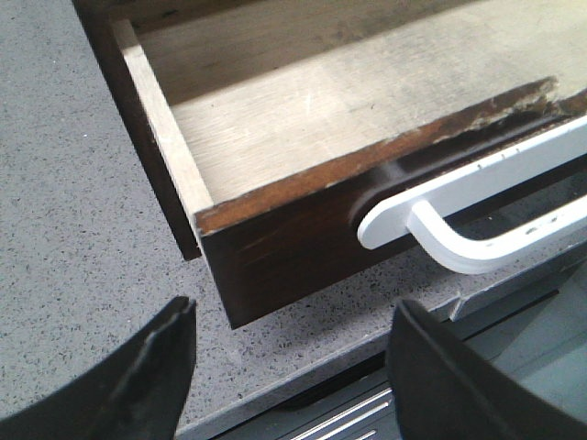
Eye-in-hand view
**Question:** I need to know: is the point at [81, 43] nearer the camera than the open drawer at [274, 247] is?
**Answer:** No

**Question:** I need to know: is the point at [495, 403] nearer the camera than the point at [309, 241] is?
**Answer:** Yes

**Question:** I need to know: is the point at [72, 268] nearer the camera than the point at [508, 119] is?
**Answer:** No

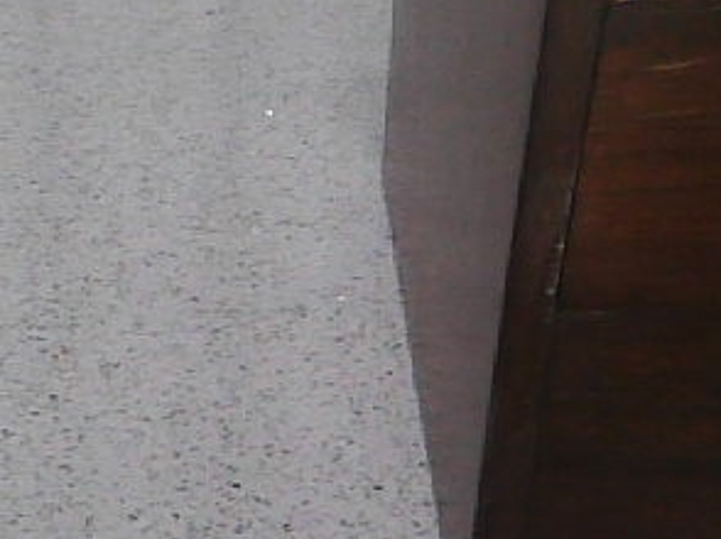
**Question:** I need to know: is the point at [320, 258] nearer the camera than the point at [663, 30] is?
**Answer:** No

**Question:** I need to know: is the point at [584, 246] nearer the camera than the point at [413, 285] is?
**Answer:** Yes

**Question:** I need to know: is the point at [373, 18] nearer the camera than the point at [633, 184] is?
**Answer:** No

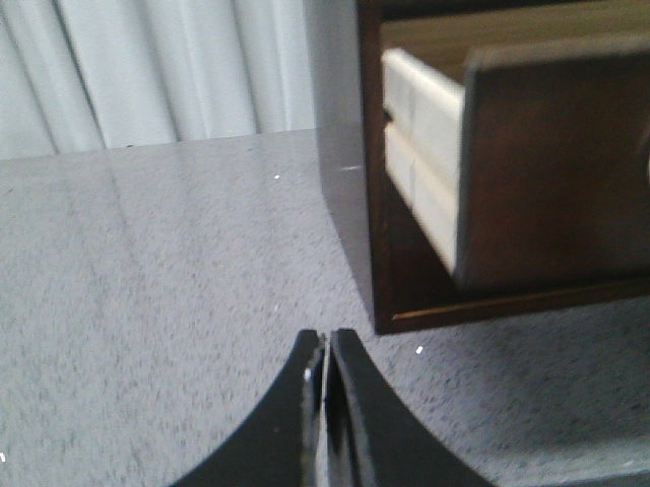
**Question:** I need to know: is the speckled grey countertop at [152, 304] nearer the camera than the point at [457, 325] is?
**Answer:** No

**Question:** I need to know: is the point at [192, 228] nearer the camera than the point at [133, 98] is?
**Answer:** Yes

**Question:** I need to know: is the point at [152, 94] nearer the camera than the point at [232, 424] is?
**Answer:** No

